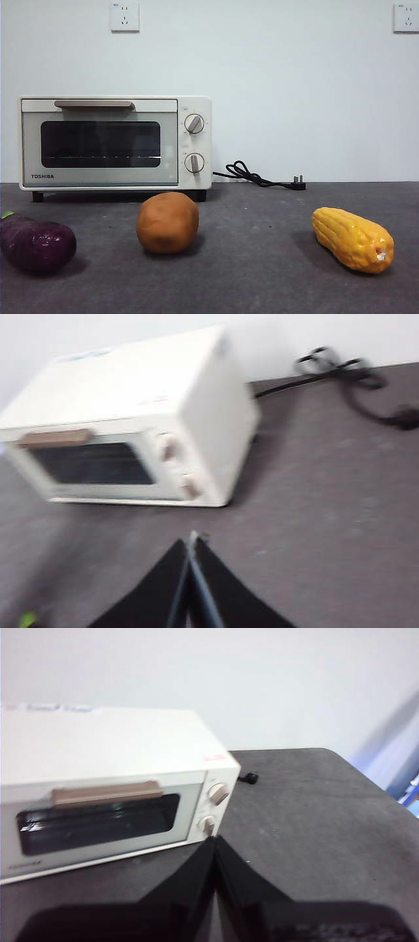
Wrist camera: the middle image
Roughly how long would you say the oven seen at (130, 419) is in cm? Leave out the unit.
42
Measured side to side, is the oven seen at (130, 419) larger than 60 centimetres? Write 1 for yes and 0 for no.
0
